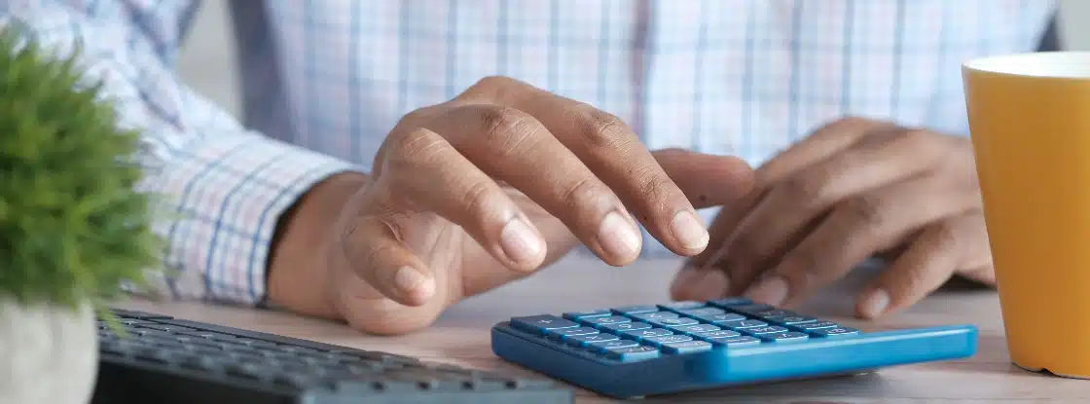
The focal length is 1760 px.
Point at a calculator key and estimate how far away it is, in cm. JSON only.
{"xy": [542, 323], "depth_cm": 52.6}
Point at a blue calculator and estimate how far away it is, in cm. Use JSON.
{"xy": [710, 347], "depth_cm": 48.5}
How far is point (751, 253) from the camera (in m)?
0.65
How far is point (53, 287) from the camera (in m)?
0.38
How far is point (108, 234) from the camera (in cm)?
38.0
